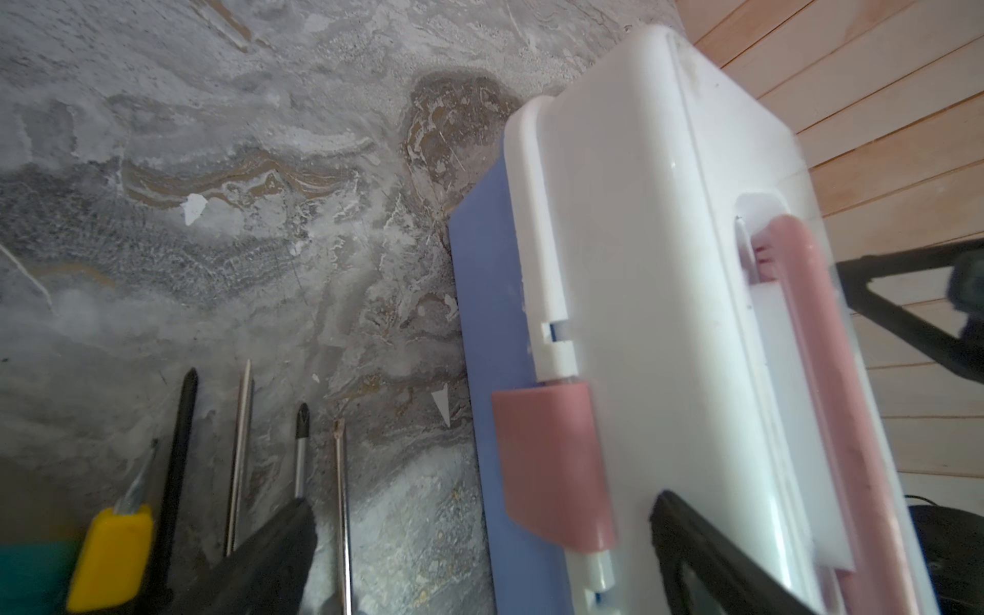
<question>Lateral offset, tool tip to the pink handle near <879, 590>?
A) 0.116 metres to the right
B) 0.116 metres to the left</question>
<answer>A</answer>
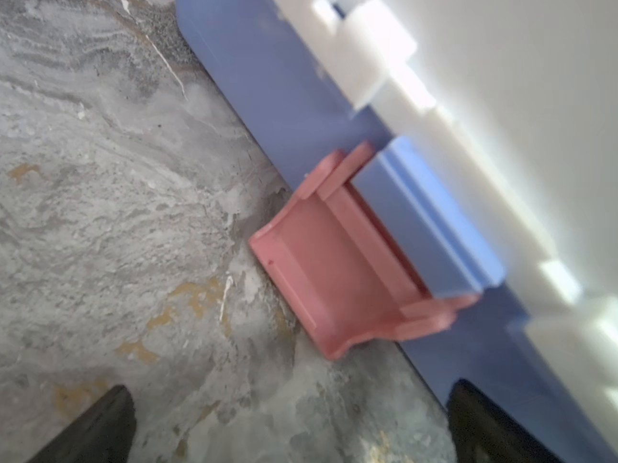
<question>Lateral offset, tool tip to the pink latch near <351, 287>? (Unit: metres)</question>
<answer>0.020 metres to the right</answer>
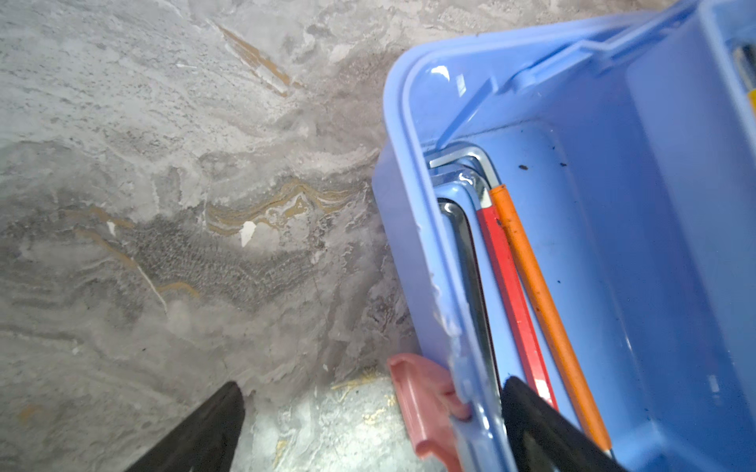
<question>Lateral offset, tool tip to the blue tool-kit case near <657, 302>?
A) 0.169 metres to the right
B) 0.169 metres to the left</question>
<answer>A</answer>
